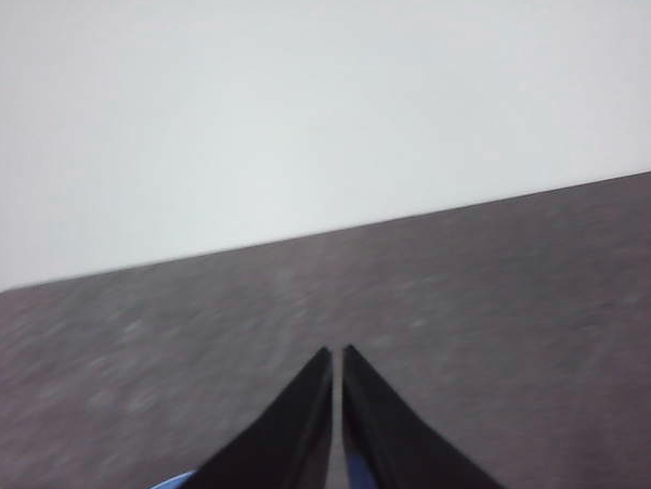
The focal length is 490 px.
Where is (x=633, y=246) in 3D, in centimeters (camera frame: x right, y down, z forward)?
(35.0, 0.2, 55.3)

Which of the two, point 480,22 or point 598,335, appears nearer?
point 598,335

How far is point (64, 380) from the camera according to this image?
629 millimetres

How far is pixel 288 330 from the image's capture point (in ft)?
1.942

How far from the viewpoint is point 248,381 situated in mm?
527

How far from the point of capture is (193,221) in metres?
0.850

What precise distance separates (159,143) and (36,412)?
0.425m

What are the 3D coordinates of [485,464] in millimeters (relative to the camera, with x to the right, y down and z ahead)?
(121, 166, 368)

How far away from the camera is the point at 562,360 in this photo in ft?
1.428

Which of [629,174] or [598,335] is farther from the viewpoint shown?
[629,174]

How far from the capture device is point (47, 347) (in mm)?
716

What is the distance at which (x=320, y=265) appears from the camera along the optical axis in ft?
2.342

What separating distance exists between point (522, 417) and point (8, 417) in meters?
0.575

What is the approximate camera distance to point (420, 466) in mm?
72

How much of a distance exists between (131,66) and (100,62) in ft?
0.166

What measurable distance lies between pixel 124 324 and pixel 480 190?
1.844 ft

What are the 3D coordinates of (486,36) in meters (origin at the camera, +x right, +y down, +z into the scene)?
(0.214, -0.276, 0.647)

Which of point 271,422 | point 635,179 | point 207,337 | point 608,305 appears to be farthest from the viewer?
point 635,179

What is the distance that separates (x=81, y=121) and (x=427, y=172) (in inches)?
22.02

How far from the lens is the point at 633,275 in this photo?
510 mm

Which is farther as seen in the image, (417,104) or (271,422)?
(417,104)

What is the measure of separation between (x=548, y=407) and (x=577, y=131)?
436mm

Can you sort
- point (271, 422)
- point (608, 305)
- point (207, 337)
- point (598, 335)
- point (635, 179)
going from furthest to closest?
point (635, 179), point (207, 337), point (608, 305), point (598, 335), point (271, 422)
